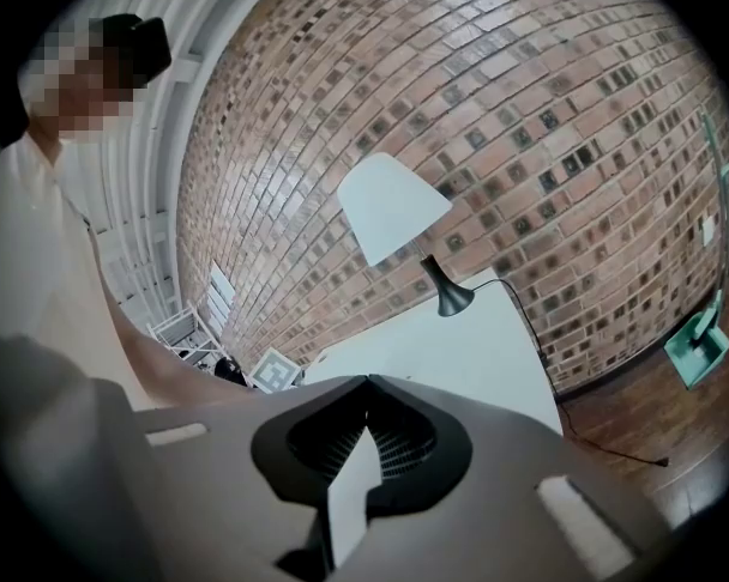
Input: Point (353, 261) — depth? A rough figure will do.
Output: 0.60 metres
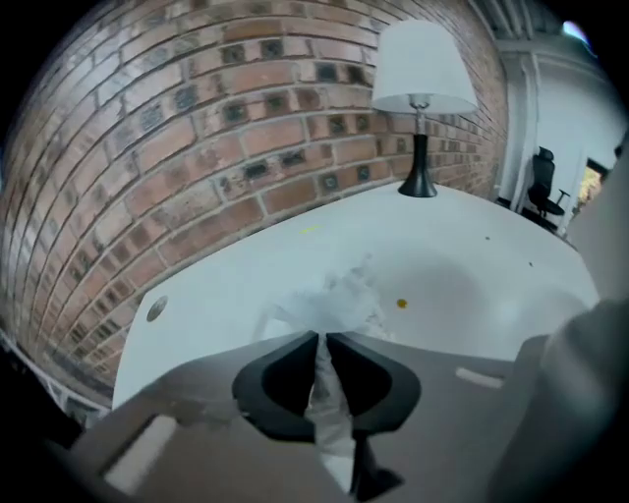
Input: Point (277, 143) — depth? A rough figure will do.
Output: 0.23 metres
